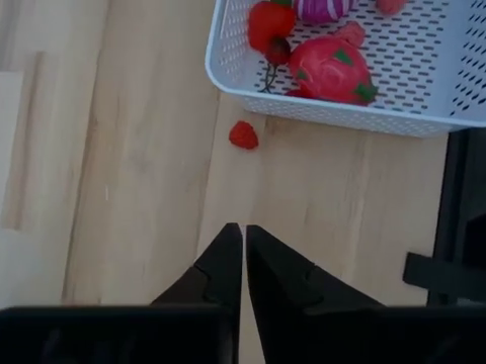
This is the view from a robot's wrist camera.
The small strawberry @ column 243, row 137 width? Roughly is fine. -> 27 mm
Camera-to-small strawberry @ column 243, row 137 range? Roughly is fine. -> 297 mm
